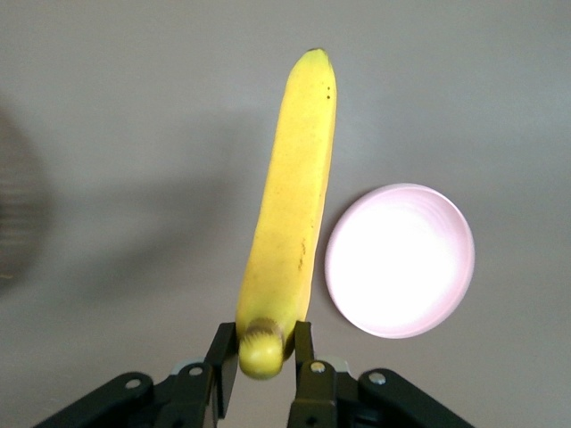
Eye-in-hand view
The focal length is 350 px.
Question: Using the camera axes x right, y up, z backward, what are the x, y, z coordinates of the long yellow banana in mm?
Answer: [-5, -30, -149]

